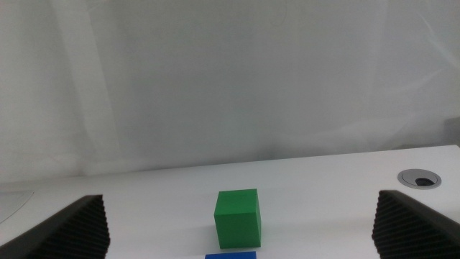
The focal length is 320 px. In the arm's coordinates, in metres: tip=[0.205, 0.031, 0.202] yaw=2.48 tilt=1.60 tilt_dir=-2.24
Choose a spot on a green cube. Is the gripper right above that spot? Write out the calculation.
Green cube: pixel (237, 212)
Going straight down, the gripper lands: below the picture
Error right in the picture ≈ -0.014 m
Error up in the picture ≈ 0.220 m
Picture right, in the arm's axes = (cos(yaw), sin(yaw)) = (cos(2.48), sin(2.48)) = (-0.789, 0.614)
Picture up, in the arm's axes = (-sin(yaw), cos(yaw)) = (-0.614, -0.789)
Move = error right × picture right + error up × picture up = -0.014 × (-0.789, 0.614) + 0.220 × (-0.614, -0.789) = (-0.124, -0.182) m
New position = tip + move = (0.205, 0.031) + (-0.124, -0.182) = (0.081, -0.151) m
Distance to move = √((-0.124)² + (-0.182)²) = 0.220 m
Lined up (within 0.02 m)? 0.220 ≥ 0.02, so no
